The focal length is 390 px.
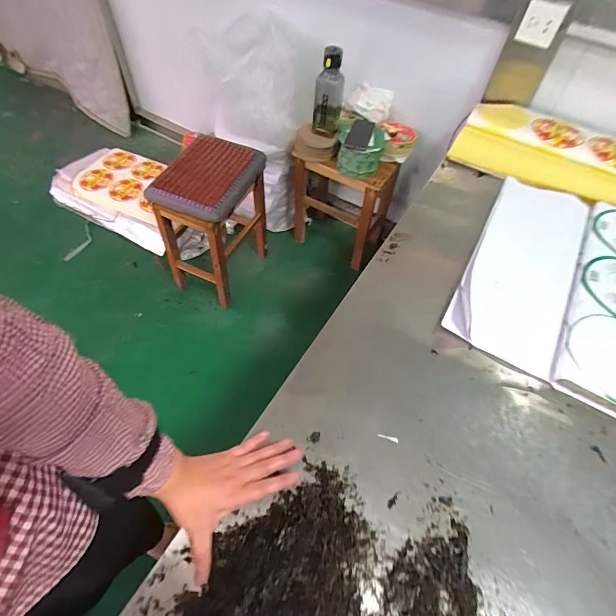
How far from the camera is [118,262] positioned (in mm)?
1544

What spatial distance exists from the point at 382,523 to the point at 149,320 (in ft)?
3.865

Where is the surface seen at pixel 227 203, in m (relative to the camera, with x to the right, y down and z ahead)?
(-0.240, -0.309, 1.150)

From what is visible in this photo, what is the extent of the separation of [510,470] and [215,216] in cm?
92.3

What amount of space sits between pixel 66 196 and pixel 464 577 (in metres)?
1.819

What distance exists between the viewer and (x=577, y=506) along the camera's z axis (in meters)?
0.537

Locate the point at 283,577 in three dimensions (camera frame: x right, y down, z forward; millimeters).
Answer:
(-28, 318, 457)

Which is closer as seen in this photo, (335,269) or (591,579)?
(591,579)

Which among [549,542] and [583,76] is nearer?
[549,542]

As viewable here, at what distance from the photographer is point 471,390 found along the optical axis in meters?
0.640

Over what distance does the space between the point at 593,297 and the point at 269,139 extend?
3.792 ft

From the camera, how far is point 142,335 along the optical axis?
142.5cm

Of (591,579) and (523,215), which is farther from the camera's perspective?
(523,215)

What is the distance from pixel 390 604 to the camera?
1.508 ft

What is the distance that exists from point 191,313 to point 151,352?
0.656ft

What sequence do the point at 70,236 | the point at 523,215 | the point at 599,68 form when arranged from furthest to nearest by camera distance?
1. the point at 70,236
2. the point at 599,68
3. the point at 523,215

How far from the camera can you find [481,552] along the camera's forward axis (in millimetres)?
502

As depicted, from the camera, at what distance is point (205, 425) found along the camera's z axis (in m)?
1.239

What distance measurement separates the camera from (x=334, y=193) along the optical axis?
1.734m

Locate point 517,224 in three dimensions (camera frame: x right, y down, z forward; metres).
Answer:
(0.470, -0.189, 0.871)

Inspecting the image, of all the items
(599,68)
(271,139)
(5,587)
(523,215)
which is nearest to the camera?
(5,587)

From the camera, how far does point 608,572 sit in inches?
19.50

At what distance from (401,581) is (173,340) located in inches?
44.83
